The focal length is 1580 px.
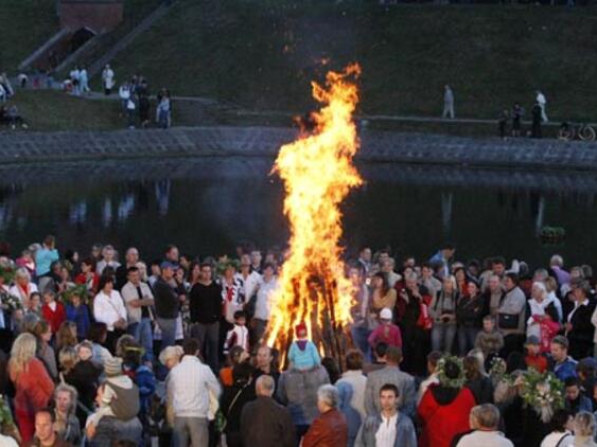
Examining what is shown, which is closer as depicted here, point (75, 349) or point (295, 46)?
point (75, 349)

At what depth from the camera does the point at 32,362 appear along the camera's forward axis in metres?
16.4

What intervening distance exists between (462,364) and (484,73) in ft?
158

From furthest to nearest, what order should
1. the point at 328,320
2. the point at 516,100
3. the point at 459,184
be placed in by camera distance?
the point at 516,100, the point at 459,184, the point at 328,320

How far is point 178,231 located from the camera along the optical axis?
40.8 meters

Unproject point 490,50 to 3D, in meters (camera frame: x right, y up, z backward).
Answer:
(7.91, 7.14, -65.24)

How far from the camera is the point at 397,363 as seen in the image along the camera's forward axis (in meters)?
16.3

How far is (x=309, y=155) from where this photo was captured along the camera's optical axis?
21.9 meters

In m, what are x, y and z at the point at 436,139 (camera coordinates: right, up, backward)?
(5.10, 3.12, -58.60)

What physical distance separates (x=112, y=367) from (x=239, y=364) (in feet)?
4.79

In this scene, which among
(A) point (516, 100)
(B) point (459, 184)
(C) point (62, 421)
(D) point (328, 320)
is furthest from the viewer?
(A) point (516, 100)

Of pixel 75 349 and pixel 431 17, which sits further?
pixel 431 17

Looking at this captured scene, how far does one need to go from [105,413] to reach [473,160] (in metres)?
42.8

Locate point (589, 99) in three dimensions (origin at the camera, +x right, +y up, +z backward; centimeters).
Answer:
(1121, 481, -6114)

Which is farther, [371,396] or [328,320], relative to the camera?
[328,320]

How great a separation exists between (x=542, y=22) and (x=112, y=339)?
4847 cm

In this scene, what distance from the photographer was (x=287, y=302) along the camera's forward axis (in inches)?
782

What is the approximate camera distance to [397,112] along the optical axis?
62.1 metres

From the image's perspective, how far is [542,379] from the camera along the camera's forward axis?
1617 centimetres

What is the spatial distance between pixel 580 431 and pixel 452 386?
195 centimetres

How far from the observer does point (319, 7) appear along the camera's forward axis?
233 ft

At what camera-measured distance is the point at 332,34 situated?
6801 centimetres

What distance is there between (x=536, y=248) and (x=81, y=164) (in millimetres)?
21359
